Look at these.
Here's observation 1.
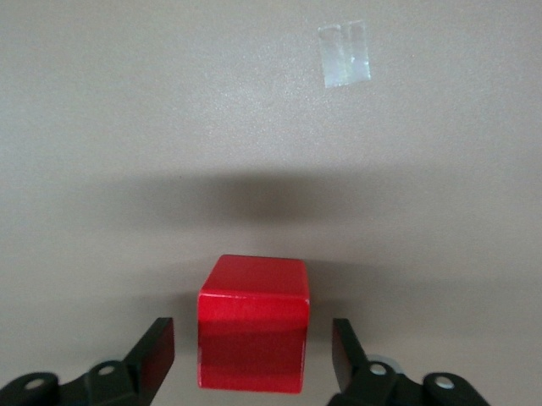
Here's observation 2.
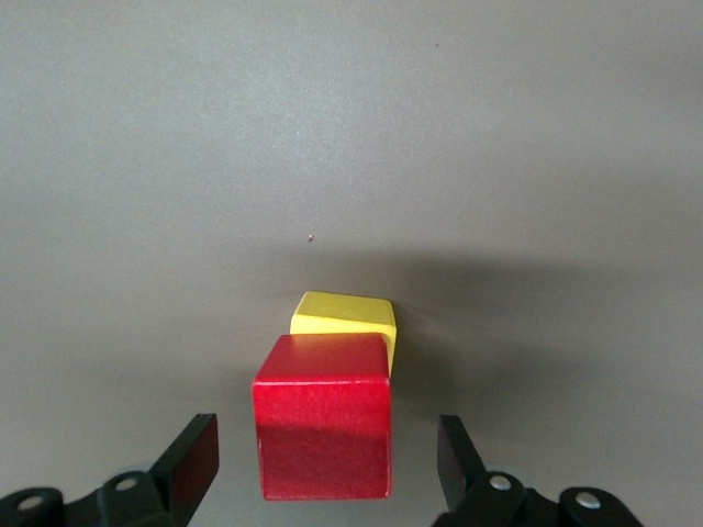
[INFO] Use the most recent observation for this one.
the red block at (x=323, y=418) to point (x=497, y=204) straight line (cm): 14.9
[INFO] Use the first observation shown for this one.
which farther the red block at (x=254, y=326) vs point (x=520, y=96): point (x=520, y=96)
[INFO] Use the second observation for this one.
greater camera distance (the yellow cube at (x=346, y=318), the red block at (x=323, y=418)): yellow cube
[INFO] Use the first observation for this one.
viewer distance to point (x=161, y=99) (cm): 17.2
